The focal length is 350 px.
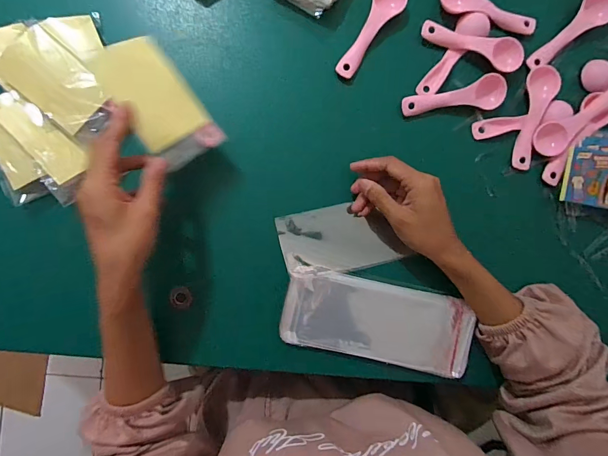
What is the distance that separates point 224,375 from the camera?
0.490 meters

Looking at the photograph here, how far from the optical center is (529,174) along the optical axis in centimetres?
39.2

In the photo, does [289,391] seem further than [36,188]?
Yes

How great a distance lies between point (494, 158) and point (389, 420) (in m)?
0.303

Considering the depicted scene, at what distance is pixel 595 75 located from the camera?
1.271ft

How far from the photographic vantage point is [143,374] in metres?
0.322

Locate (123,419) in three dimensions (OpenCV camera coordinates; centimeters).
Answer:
(-16.1, 17.2, 31.6)

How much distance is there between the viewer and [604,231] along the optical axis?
1.266ft

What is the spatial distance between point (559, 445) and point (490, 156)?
0.281 meters

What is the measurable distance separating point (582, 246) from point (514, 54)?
22.4 centimetres

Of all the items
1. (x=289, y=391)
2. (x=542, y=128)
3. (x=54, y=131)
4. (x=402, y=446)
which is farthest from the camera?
(x=289, y=391)

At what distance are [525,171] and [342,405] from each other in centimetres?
33.5

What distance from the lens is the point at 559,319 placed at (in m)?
0.329

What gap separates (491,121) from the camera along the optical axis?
15.44 inches

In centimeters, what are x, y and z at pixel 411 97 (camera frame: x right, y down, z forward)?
(11.6, -14.2, 38.3)

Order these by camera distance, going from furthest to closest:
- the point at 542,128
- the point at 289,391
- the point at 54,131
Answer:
the point at 289,391 > the point at 542,128 > the point at 54,131

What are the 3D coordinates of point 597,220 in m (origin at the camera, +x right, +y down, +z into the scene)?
(0.318, -0.008, 0.383)

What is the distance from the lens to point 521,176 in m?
0.393

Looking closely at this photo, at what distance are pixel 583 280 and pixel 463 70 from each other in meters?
0.269

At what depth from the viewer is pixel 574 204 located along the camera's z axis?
387mm

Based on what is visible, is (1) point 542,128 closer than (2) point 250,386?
Yes

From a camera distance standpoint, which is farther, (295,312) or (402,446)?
(295,312)
